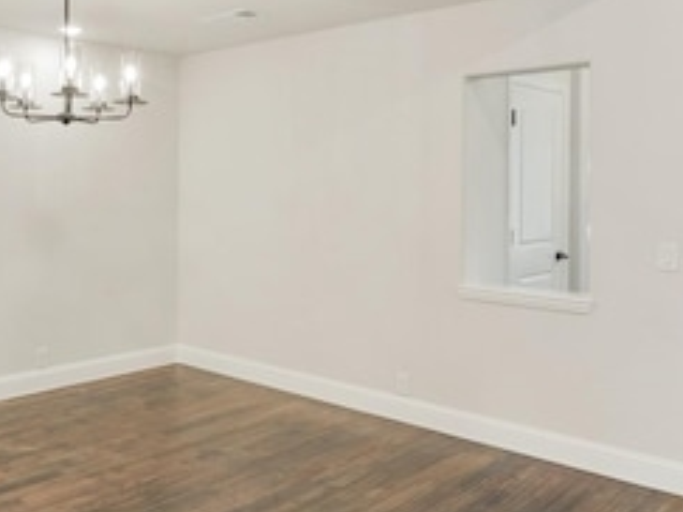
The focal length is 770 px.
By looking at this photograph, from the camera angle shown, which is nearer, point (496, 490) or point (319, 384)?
point (496, 490)

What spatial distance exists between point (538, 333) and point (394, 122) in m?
1.59

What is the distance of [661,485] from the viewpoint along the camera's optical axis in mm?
4392

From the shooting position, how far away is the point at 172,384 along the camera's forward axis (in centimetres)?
583

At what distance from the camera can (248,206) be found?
237 inches

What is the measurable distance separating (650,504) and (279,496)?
5.84 ft

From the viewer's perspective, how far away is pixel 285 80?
573 centimetres

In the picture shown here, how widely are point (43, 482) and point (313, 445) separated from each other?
62.2 inches

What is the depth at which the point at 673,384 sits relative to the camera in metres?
4.34

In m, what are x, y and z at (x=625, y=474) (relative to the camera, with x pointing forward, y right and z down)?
(4.49, 1.40, 1.10)

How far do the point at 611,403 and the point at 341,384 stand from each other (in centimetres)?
176

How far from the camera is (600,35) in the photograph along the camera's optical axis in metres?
4.41

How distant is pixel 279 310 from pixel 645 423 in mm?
2512

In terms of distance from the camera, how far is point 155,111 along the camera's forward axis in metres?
6.15

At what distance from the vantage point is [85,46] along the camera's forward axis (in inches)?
219

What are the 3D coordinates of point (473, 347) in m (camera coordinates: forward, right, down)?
(5.00, 0.74, 0.53)

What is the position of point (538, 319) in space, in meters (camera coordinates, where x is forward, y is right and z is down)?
(4.76, 1.06, 0.33)

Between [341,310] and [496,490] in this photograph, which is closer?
[496,490]

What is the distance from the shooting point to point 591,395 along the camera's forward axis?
4.60 m

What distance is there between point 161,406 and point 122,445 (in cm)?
81

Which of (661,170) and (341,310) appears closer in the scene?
(661,170)
